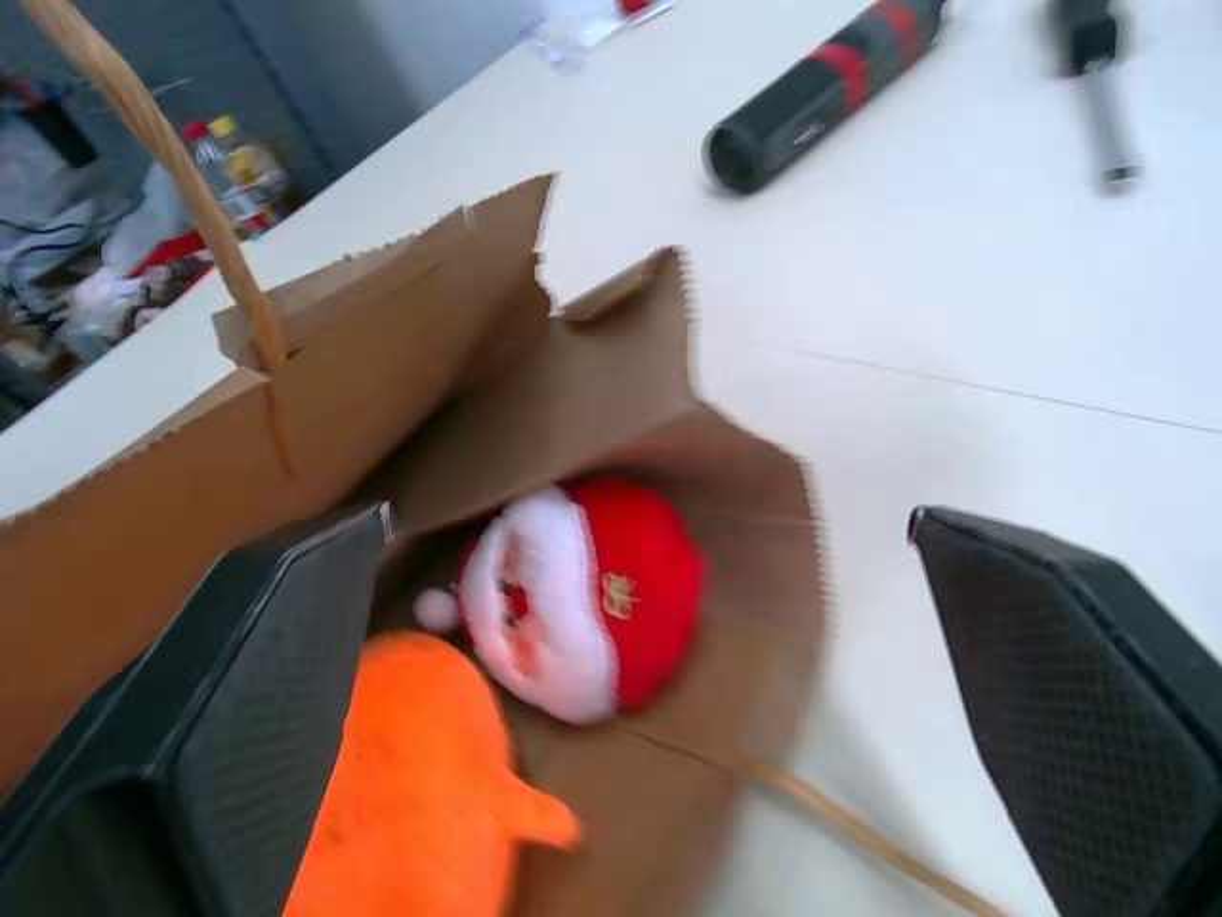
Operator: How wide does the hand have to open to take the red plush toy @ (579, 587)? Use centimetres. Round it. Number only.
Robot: 6
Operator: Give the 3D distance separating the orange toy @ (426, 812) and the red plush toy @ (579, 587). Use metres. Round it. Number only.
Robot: 0.06
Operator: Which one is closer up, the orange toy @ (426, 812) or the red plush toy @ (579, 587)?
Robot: orange toy
